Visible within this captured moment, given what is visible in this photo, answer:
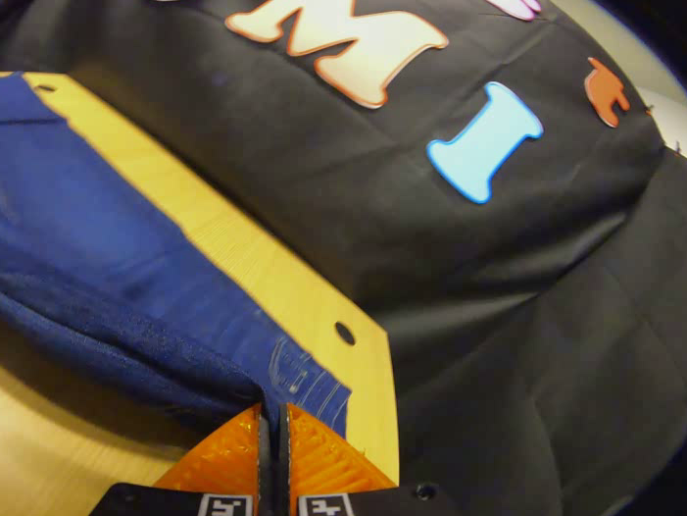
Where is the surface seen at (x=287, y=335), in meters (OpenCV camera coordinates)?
(-0.071, 0.116, 0.393)

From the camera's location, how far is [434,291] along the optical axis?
2.402 ft

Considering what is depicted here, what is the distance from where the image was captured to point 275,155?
49.4 cm

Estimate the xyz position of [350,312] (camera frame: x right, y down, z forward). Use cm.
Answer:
(1.6, 12.6, 63.3)

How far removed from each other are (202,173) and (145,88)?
221 millimetres

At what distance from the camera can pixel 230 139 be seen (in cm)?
46.5

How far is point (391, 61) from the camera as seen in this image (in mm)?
414

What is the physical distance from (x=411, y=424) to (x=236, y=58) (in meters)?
1.026

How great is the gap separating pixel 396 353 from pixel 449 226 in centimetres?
41.7

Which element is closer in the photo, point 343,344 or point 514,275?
point 343,344

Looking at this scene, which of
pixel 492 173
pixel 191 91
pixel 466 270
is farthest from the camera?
pixel 466 270

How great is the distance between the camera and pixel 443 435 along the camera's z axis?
0.665 m

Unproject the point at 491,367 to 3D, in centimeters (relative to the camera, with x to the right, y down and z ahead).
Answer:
(40.8, 31.1, 71.5)

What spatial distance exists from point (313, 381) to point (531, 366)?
1.957 feet

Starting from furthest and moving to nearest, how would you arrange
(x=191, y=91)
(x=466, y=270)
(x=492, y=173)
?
(x=466, y=270) > (x=492, y=173) > (x=191, y=91)

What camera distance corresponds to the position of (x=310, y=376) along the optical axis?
1.218 ft

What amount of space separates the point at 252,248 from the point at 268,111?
0.860 ft

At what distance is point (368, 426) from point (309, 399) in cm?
12.7

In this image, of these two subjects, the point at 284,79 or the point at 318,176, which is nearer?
the point at 284,79

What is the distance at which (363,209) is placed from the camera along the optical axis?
0.572 metres

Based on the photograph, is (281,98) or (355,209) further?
(355,209)

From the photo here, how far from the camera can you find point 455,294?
750 millimetres

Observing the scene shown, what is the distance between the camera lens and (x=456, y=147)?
51.8cm
